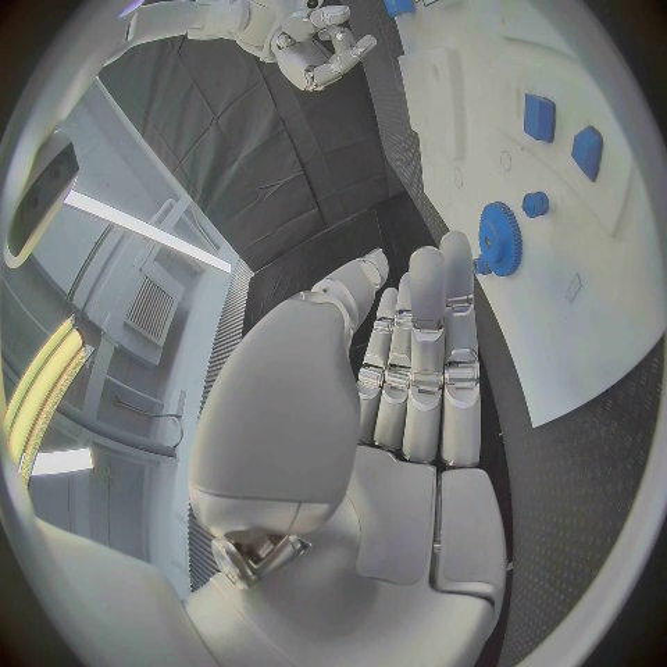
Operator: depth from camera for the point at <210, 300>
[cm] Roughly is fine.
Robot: Close to 163 cm.
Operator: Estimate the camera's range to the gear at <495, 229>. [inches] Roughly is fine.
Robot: I'd say 5 in.
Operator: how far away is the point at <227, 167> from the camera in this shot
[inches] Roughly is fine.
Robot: Maybe 33 in.
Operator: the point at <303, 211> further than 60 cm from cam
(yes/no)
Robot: yes
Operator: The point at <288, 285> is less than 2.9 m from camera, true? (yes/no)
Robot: yes
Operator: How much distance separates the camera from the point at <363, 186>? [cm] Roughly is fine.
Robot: It's about 103 cm away.
